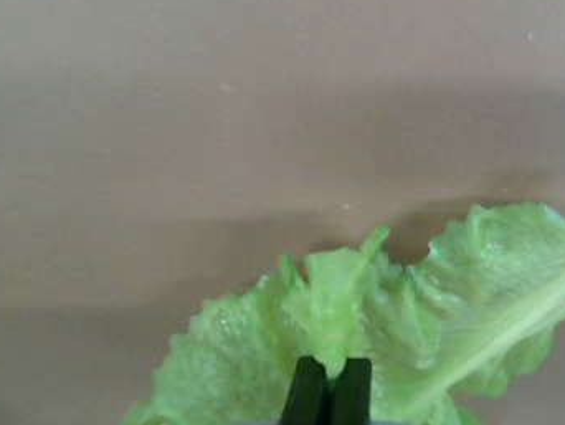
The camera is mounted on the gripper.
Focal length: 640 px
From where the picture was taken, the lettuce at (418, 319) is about 0.170 m away.
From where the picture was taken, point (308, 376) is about 0.150 m away.
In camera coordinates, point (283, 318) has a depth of 0.175 m.
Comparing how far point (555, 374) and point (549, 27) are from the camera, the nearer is point (549, 27).
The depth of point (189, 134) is 0.194 m.
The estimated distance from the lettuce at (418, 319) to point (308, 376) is 0.037 m.
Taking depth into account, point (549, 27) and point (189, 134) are 0.111 m apart.
